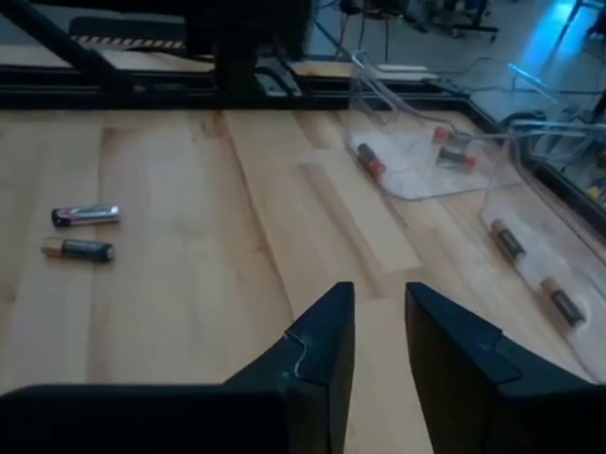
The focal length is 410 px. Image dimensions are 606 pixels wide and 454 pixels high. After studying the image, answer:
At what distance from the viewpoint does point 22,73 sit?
1.643ft

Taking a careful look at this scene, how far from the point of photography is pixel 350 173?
477mm

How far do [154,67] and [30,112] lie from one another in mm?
173

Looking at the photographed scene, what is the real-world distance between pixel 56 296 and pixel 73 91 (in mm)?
295

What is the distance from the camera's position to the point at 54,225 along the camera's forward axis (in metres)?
0.35

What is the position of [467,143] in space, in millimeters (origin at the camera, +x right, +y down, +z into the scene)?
(238, -121, 572)

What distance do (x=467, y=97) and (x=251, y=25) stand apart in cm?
37.5

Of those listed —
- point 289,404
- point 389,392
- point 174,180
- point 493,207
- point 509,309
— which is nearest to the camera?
point 289,404

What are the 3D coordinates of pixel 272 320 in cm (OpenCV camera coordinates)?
(-2.2, 7.0, 31.0)

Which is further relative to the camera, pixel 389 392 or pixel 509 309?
pixel 509 309

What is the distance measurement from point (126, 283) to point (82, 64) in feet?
0.98

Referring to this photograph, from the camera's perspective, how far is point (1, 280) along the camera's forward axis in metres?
0.31

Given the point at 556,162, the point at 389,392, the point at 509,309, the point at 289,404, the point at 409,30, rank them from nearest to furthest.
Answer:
the point at 289,404
the point at 389,392
the point at 509,309
the point at 556,162
the point at 409,30

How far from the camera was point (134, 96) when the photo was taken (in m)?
0.51

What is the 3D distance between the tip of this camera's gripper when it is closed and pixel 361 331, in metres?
0.21

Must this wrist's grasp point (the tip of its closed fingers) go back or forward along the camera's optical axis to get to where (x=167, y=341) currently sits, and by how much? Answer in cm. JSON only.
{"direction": "forward", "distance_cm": 18.0}

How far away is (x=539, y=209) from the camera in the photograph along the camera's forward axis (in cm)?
47.4

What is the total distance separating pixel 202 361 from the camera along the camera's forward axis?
279 millimetres

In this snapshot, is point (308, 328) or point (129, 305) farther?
point (129, 305)

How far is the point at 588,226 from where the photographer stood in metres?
0.46

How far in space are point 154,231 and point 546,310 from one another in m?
0.35

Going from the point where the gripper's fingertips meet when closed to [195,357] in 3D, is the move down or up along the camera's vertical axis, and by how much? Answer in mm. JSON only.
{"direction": "down", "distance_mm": 69}

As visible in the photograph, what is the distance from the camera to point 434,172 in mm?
504

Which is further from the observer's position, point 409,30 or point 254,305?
point 409,30

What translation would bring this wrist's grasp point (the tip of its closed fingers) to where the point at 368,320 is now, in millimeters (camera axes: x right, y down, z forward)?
(32, 55, 213)

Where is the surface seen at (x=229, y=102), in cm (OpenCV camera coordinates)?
(-9.5, -16.3, 54.8)

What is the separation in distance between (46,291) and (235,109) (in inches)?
13.15
